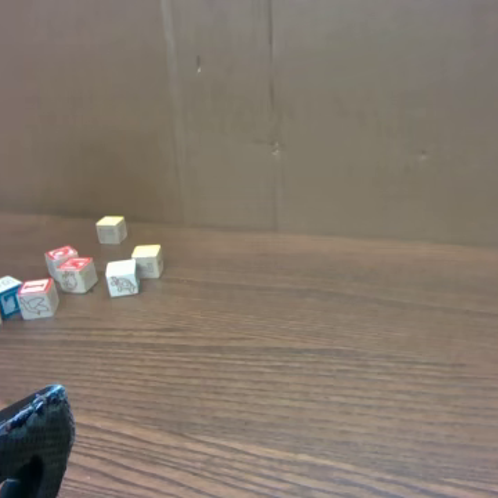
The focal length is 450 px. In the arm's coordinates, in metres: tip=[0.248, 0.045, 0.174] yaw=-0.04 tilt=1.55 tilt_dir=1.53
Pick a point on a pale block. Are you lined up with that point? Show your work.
Pale block: pixel (38, 295)
Spot straight below the gripper: below the image
Offset right in the image ≈ -0.256 m
Offset up in the image ≈ 0.315 m
Image right, in the arm's axes = (cos(yaw), sin(yaw)) = (cos(-0.04), sin(-0.04)) = (0.999, -0.040)
Image up, in the arm's axes = (-sin(yaw), cos(yaw)) = (0.040, 0.999)
Move = offset right * image right + offset up * image up = -0.256 * (0.999, -0.040) + 0.315 * (0.040, 0.999) = (-0.243, 0.325) m
New position = tip + move = (0.248, 0.045) + (-0.243, 0.325) = (0.005, 0.370) m
Distance to move = sqrt((-0.243)^2 + 0.325^2) = 0.406 m
Lined up (within 0.02 m)? 0.406 >= 0.02, so no
